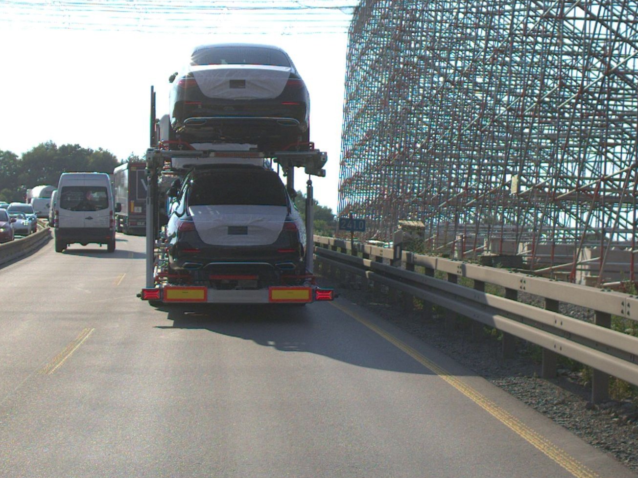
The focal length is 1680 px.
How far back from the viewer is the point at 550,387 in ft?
47.7

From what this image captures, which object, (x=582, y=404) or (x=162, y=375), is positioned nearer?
(x=582, y=404)

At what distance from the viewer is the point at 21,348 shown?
1787cm

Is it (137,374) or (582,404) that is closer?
(582,404)

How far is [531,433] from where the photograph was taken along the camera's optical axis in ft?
37.8

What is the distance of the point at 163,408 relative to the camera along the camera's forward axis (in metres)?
12.8

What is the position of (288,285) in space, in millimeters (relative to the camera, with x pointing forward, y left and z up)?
(22323, 411, -615)

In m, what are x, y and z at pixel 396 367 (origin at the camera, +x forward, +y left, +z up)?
(16.16, -0.75, -1.23)

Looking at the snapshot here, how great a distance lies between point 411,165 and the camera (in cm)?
7833

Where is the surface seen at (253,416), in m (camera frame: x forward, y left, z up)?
(12.32, 0.48, -1.30)

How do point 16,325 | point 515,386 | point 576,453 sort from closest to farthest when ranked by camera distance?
point 576,453 < point 515,386 < point 16,325

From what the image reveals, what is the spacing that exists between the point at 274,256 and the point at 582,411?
35.5 feet

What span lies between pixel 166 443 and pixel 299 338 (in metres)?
8.92

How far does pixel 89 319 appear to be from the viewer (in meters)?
22.3

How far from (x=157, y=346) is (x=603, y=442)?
8060 mm

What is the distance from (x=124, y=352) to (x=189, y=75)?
25.8ft

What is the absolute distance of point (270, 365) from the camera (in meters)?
16.3

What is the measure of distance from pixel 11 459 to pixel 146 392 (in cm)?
372

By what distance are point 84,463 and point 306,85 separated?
12.0 m

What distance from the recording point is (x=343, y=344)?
18.9m

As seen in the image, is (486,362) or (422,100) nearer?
(486,362)

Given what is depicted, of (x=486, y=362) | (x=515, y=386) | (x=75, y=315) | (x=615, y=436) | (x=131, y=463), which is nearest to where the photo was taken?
(x=131, y=463)

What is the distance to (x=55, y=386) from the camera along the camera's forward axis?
14107 millimetres
